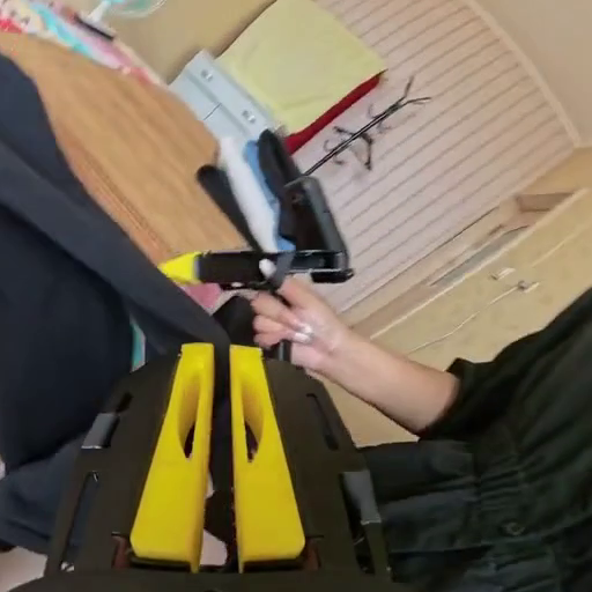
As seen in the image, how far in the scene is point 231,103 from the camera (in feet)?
7.81

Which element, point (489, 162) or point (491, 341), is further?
point (489, 162)

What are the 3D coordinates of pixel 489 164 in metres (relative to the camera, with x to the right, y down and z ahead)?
(1.768, -1.217, 2.641)

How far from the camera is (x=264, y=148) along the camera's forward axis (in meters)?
1.03

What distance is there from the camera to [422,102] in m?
2.59

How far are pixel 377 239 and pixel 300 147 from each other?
1.09m

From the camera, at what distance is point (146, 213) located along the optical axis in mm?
622

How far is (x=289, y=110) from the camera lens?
2.51m

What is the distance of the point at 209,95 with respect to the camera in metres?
2.37

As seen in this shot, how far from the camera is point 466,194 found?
2761 mm

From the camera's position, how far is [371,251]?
10.119ft

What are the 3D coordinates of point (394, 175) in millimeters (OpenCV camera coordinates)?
(901, -1083, 2836)

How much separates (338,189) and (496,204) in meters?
1.47

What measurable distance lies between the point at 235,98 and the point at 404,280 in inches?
83.57

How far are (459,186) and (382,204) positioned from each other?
0.73 m

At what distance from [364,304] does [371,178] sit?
1.16 metres

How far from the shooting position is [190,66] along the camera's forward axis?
229.7cm

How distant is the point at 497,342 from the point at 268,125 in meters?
2.11

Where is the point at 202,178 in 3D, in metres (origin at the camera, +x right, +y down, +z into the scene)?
(-0.288, -0.392, 1.018)

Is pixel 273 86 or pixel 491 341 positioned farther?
pixel 273 86
